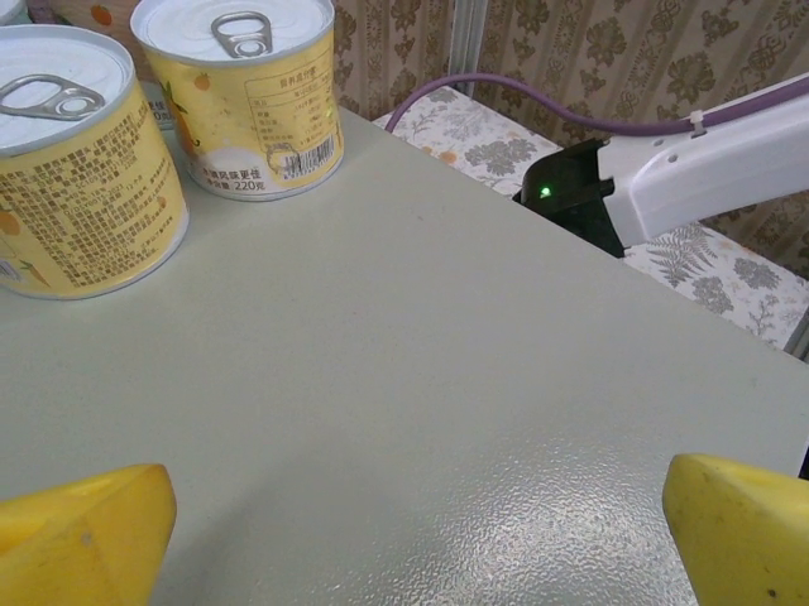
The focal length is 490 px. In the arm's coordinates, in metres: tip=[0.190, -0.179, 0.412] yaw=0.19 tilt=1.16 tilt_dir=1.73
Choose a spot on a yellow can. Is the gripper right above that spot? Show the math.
Yellow can: at (94, 215)
Going straight down, the gripper lands at: (408, 550)
Error right in the picture ≈ -0.102 m
Error up in the picture ≈ 0.090 m
Picture right, in the arm's axes = (cos(yaw), sin(yaw)) = (cos(0.19), sin(0.19)) = (0.982, 0.189)
Picture up, in the arm's axes = (-sin(yaw), cos(yaw)) = (-0.189, 0.982)
Move = error right × picture right + error up × picture up = -0.102 × (0.982, 0.189) + 0.090 × (-0.189, 0.982) = (-0.117, 0.069) m
Goal = tip + move = (0.190, -0.179) + (-0.117, 0.069) = (0.073, -0.110) m
Length of the move = √((-0.117)² + 0.069²) = 0.136 m
Lined up (within 0.02 m)? 0.136 ≥ 0.02, so no
